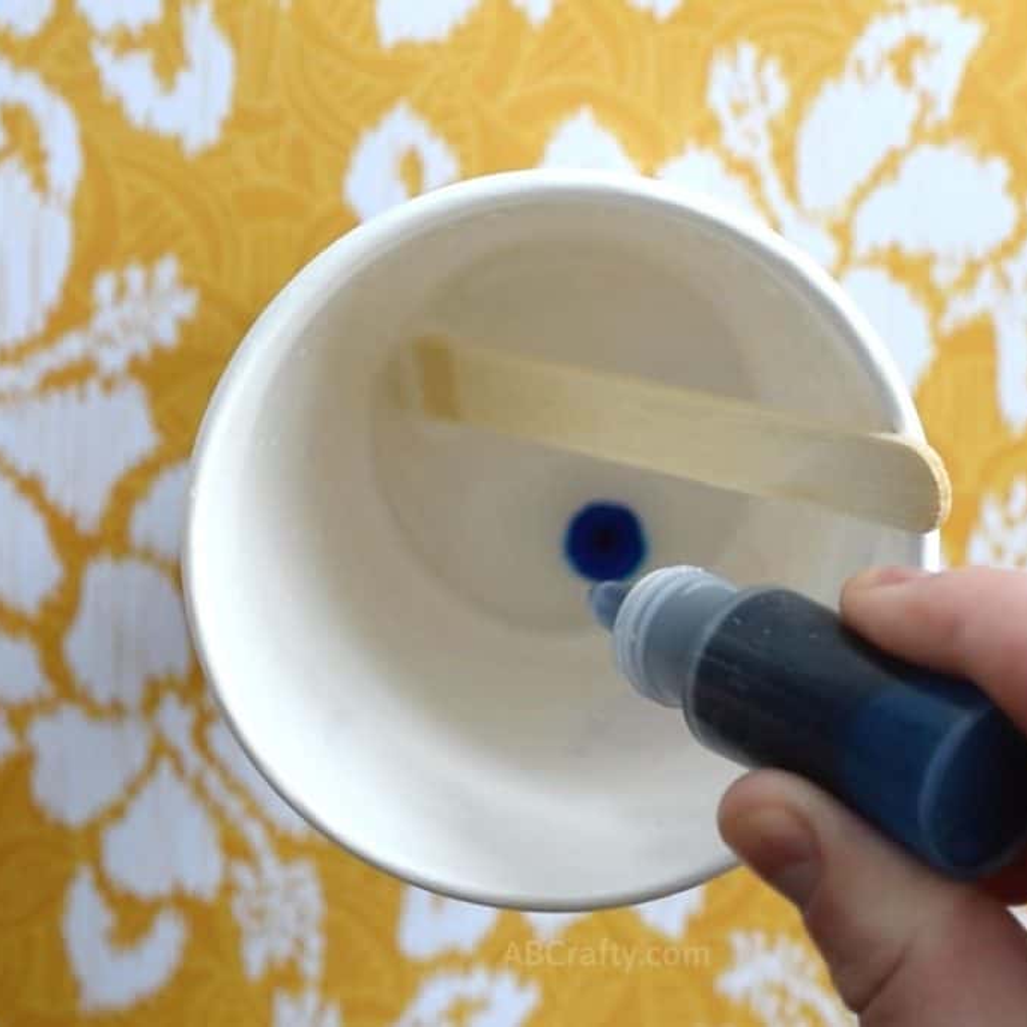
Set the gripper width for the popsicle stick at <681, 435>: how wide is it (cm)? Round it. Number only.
1
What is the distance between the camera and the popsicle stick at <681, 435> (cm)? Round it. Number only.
28
